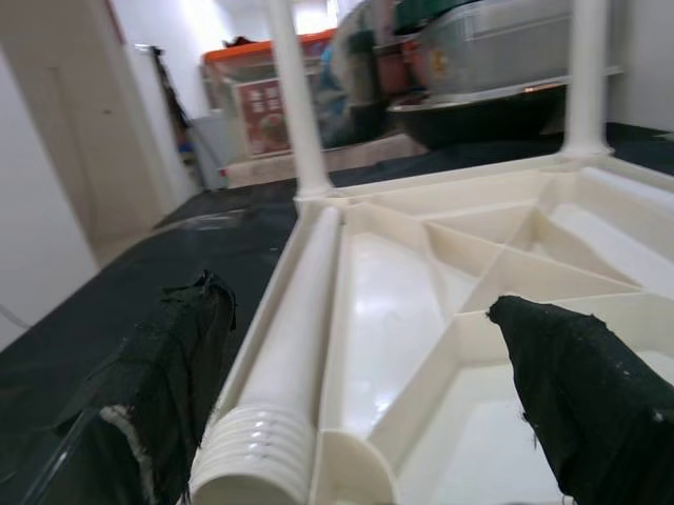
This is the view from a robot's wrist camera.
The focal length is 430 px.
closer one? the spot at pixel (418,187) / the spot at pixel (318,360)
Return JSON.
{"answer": "spot at pixel (318,360)"}
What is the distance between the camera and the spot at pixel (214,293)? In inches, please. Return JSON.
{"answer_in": 3.7}
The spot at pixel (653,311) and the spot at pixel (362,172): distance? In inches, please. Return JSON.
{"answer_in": 23.0}
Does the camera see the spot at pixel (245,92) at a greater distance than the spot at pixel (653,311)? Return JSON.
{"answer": true}
